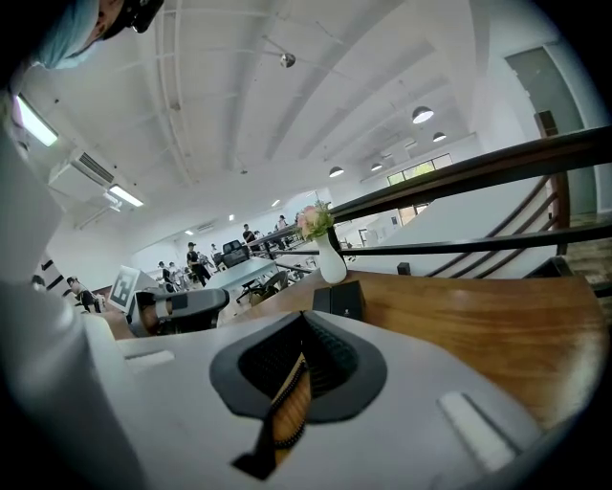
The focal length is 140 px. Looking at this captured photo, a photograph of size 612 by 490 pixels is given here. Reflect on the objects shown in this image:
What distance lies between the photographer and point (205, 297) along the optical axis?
0.162 meters

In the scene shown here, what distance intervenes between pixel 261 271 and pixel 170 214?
474.2cm

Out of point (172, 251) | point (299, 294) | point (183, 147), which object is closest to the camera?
point (299, 294)

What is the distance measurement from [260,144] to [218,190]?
2.062 metres

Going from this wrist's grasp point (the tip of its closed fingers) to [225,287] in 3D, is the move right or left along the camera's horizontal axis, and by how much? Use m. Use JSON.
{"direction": "left", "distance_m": 0.837}

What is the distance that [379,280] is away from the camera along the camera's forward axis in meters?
0.501

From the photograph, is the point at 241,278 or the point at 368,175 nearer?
the point at 241,278

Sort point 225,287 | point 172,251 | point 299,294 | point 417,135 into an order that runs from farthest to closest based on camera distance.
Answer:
1. point 172,251
2. point 417,135
3. point 225,287
4. point 299,294

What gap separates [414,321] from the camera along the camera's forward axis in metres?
0.278

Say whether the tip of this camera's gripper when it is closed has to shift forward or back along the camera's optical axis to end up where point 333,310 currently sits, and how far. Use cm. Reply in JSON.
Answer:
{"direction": "forward", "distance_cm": 21.0}

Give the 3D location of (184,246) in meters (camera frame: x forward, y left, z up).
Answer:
(4.461, 4.398, -0.122)

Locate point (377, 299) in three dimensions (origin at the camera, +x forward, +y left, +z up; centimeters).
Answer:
(41.8, -23.7, -17.9)

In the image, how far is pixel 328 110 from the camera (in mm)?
3042

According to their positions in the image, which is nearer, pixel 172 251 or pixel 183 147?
pixel 183 147

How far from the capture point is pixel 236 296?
3321 millimetres

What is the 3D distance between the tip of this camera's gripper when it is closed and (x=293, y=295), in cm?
55.5

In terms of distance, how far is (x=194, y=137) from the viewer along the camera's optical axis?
2438 mm

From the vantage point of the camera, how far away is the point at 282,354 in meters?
0.080

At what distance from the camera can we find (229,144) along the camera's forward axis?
326.2cm

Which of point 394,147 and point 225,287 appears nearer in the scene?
point 225,287

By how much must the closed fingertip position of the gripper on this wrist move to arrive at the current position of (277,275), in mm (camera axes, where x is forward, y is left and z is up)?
(1323, 250, -271)

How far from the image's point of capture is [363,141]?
14.955ft

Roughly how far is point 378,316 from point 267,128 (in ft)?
14.741

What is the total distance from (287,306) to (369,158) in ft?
22.743

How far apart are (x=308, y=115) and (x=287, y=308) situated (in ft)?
14.663

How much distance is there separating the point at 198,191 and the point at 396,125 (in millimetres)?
7084

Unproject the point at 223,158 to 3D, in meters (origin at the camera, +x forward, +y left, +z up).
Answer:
(3.650, 2.393, 2.540)
